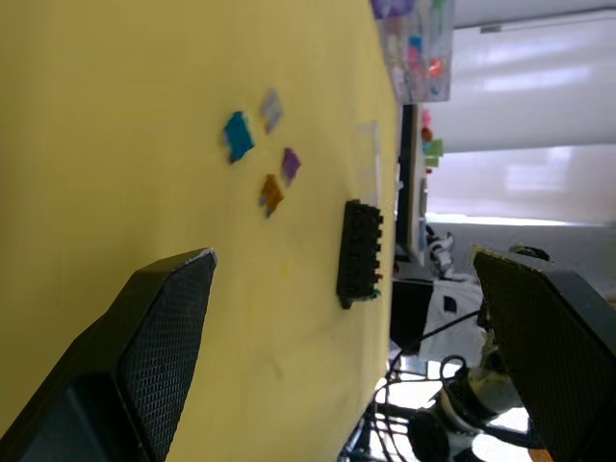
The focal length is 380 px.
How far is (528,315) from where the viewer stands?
0.08m

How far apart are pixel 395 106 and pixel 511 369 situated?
2.223ft

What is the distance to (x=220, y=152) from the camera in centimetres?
15.1

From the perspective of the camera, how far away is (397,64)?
26.84 inches

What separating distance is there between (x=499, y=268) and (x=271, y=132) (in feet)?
0.46

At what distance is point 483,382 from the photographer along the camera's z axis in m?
0.43

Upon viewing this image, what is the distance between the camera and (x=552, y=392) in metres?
0.07

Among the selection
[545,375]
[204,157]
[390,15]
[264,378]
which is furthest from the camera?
[390,15]

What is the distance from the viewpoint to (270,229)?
19.9cm

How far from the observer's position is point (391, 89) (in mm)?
644

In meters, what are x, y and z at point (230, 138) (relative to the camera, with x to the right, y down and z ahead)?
(-0.032, -0.036, 0.157)

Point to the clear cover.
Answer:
(370, 164)

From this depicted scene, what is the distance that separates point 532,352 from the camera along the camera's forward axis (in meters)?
0.07

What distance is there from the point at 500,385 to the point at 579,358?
0.42 meters

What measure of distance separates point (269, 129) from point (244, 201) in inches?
1.81

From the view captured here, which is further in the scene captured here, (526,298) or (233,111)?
(233,111)

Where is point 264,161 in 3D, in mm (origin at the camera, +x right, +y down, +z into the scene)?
(-22, -32, 190)

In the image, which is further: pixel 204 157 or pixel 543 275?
pixel 204 157
